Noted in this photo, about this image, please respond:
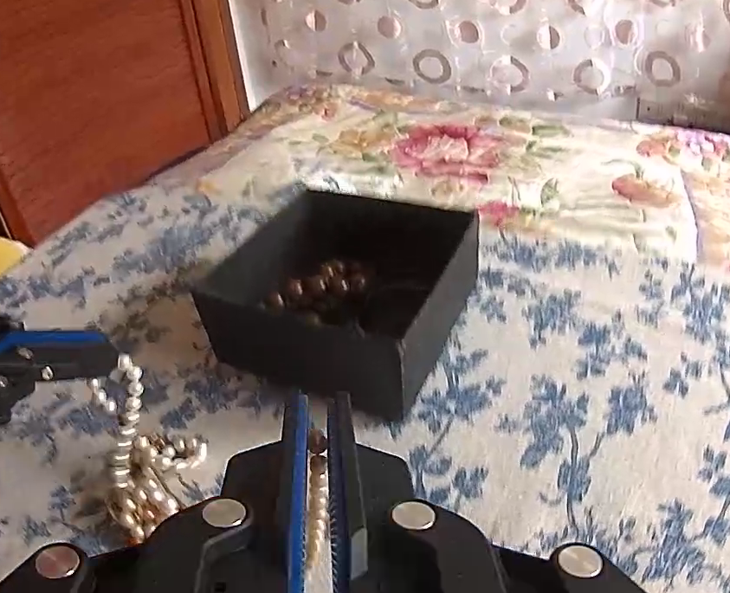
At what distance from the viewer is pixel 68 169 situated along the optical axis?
3.266 ft

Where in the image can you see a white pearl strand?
(134, 447)

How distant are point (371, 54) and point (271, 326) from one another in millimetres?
2103

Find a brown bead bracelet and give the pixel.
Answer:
(320, 287)

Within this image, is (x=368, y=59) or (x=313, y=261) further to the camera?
(x=368, y=59)

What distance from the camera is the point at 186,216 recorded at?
0.48m

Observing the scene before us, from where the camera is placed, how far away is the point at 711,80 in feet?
5.25

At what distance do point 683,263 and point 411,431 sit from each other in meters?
0.25

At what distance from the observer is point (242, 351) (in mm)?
301

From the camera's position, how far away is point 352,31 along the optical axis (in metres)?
2.05

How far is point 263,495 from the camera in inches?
3.39

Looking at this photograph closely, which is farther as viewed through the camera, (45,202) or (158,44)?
(158,44)

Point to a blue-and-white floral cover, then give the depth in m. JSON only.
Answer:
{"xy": [623, 387], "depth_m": 0.274}

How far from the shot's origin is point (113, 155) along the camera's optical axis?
111.3cm

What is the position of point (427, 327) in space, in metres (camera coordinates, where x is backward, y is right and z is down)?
(-0.268, 0.031, 0.016)

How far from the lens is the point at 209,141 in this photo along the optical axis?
143.9 cm

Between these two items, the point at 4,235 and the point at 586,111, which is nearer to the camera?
the point at 4,235

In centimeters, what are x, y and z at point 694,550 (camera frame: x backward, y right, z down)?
(-19.1, 15.4, 11.7)

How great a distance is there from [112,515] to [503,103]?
2130mm

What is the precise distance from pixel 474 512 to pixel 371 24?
2.16m
